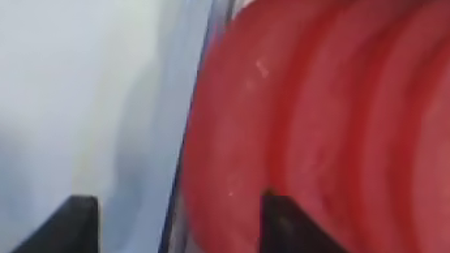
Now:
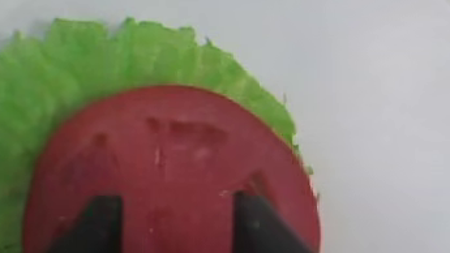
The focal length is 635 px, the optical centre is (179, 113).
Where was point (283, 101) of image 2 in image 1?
out of view
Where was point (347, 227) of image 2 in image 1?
out of view
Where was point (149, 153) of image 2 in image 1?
out of view
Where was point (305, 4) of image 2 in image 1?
out of view
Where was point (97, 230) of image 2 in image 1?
on the gripper
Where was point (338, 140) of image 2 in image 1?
out of view
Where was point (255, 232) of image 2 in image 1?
on the gripper
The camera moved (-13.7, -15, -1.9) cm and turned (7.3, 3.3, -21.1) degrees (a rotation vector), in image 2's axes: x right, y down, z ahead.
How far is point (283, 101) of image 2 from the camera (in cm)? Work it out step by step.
Match in image 1: out of view, so can't triangulate
Estimated depth ≈ 21.0 cm
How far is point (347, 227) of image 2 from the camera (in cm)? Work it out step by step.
Match in image 1: out of view, so can't triangulate
Estimated depth ≈ 21.1 cm
